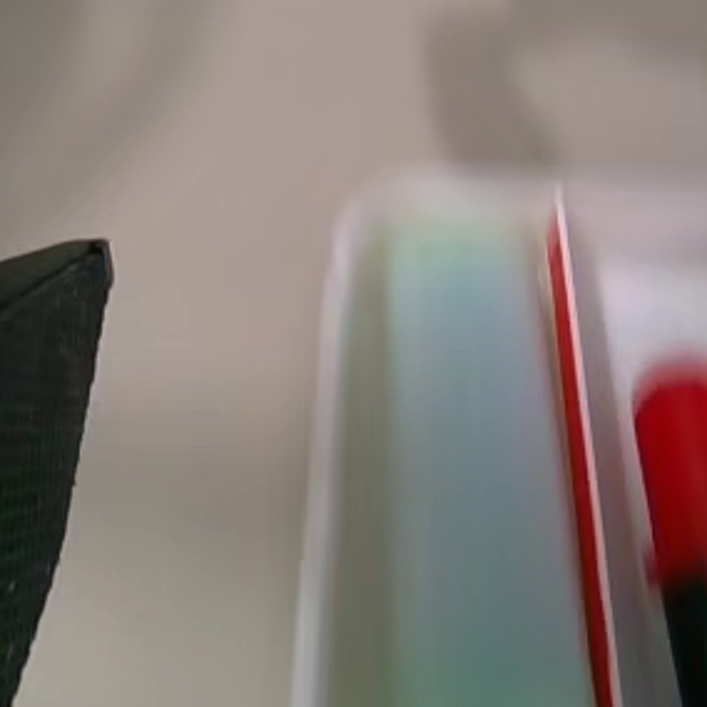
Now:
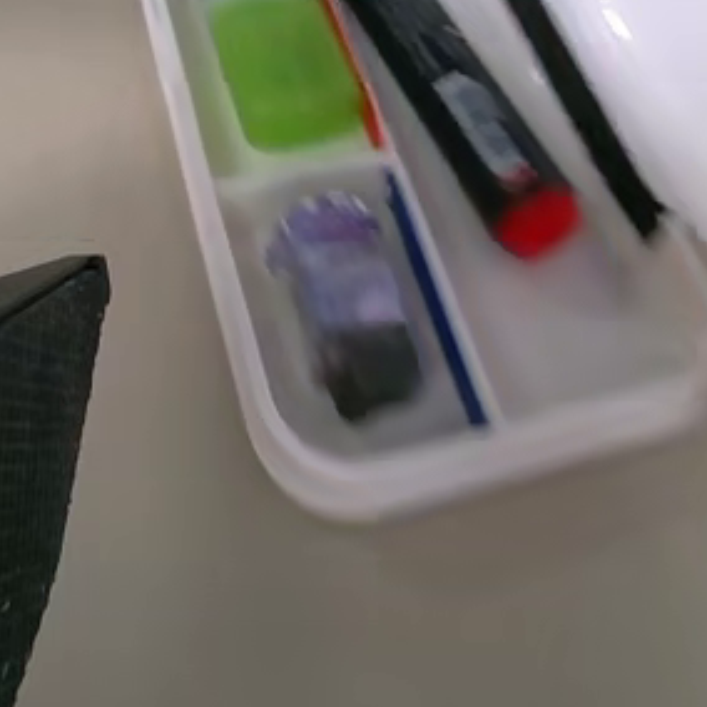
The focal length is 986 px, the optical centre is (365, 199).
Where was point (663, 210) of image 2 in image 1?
out of view
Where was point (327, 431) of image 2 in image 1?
out of view
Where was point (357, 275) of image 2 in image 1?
out of view
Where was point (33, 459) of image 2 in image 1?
on the gripper
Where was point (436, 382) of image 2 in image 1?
out of view
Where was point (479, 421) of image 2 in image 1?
out of view
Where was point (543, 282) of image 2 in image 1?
out of view
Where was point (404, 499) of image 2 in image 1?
out of view
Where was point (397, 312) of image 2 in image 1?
out of view
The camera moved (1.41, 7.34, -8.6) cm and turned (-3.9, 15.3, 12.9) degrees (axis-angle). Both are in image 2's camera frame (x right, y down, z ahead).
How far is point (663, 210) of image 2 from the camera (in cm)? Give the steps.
Match in image 1: out of view, so can't triangulate
Depth by eye ≈ 20.6 cm
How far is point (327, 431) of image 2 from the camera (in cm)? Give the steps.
Match in image 1: out of view, so can't triangulate
Depth by eye ≈ 17.6 cm
